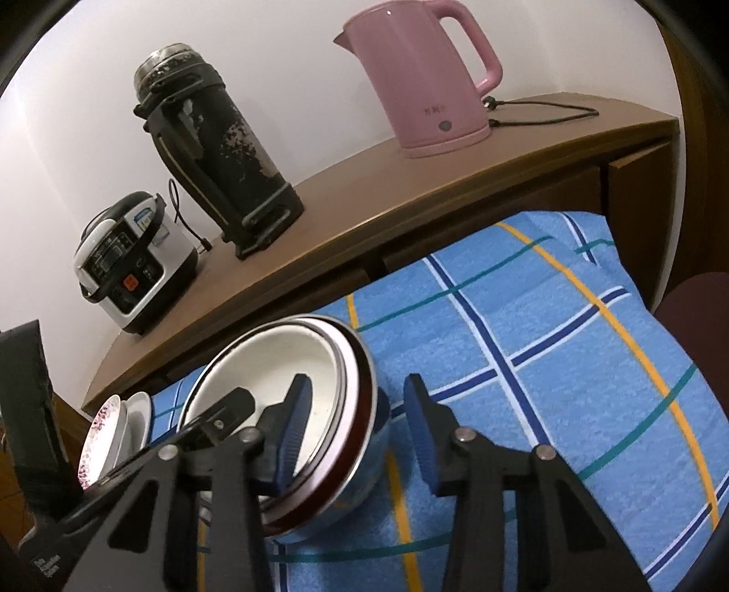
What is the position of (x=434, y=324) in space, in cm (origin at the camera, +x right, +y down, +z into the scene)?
(5.4, 0.9, 18.6)

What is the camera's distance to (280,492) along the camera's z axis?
6.3 centimetres

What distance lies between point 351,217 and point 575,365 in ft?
0.767

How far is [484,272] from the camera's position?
7.73 inches

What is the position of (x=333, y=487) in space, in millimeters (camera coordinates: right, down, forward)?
(-7, 58, 80)

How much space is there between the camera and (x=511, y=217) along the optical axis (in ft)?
0.752

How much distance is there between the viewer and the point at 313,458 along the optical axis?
0.086 metres

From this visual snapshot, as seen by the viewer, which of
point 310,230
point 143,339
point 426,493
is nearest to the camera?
point 426,493

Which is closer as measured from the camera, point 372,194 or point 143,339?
point 372,194

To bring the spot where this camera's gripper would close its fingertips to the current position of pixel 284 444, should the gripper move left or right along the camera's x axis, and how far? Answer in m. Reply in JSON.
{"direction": "left", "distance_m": 0.022}

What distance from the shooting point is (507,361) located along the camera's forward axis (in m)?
0.143

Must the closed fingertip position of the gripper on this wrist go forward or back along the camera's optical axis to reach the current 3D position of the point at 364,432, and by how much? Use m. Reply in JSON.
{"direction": "back", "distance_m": 0.037}

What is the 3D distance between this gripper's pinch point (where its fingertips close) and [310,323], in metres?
0.041

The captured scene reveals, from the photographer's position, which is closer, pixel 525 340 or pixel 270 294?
pixel 525 340

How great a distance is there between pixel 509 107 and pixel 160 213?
679 mm

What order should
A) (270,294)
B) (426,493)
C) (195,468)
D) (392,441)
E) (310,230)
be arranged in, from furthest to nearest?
(310,230) → (270,294) → (392,441) → (426,493) → (195,468)

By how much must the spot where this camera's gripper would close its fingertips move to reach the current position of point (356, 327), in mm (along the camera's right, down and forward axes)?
(0, -24, 90)

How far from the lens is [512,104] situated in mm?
397

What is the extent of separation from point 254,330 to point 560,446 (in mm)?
179

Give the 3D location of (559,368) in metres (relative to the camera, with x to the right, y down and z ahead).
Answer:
(0.113, 0.031, 0.122)

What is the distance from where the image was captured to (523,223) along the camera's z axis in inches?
8.31

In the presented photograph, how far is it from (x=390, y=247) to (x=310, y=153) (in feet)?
1.346

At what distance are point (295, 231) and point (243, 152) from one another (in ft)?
0.401

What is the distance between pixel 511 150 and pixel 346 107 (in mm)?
407

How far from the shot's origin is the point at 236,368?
0.156 meters

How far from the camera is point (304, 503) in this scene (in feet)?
0.249

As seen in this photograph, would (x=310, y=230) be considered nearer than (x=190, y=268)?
Yes
